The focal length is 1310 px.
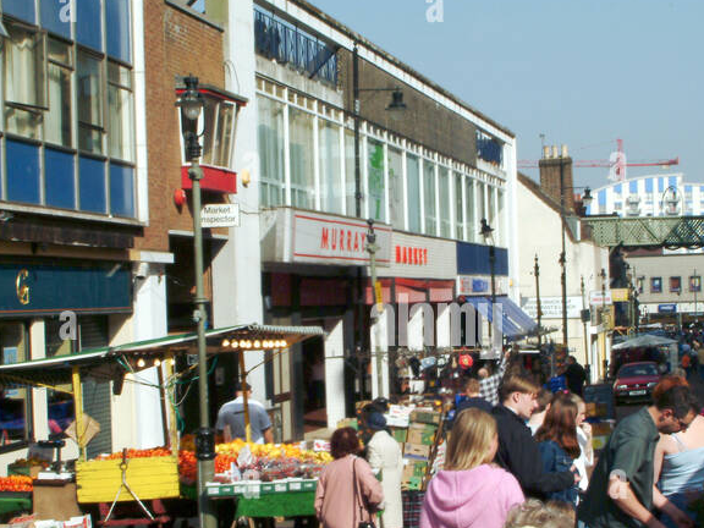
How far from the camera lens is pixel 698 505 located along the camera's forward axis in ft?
29.3

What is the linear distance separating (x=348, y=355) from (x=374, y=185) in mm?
4917

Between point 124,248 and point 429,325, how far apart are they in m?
23.1

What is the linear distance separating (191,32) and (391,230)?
40.9 feet

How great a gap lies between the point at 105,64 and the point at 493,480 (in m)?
17.1

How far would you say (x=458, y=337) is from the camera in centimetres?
4855

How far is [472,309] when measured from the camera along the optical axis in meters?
47.3

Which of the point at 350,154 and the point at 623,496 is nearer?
the point at 623,496

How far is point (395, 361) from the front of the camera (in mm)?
38989

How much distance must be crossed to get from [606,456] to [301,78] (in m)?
24.3

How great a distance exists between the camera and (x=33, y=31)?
20518 mm

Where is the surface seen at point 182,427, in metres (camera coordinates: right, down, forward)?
(-3.33, 3.23, 25.91)

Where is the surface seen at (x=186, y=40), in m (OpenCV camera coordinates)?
(-3.16, -4.27, 25.99)

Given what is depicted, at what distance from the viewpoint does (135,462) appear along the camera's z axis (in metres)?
15.5

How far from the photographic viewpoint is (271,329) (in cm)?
1724

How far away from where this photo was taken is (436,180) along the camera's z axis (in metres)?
44.9

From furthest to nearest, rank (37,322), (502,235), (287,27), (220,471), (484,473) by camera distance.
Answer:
(502,235), (287,27), (37,322), (220,471), (484,473)

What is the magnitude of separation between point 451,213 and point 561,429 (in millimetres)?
36402

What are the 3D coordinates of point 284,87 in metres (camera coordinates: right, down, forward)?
(-1.51, -3.98, 30.38)

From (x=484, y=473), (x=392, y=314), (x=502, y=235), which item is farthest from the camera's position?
(x=502, y=235)

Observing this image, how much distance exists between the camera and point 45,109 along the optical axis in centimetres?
2067

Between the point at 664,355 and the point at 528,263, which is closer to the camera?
the point at 664,355

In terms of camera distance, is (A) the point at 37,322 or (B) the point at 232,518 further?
(A) the point at 37,322
